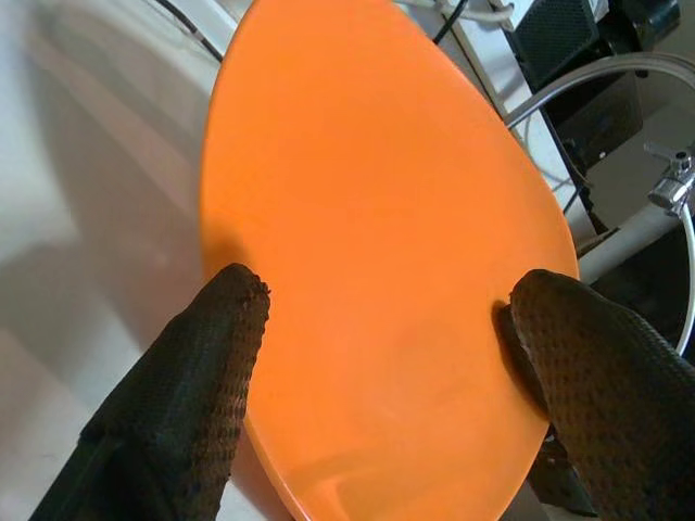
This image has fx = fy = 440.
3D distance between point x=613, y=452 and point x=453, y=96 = 205 mm
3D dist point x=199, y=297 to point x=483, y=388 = 134 mm
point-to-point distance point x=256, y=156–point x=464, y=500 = 132 mm
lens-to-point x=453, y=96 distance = 234 mm
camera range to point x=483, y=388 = 178 mm
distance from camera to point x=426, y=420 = 149 mm
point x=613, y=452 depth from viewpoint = 66 mm
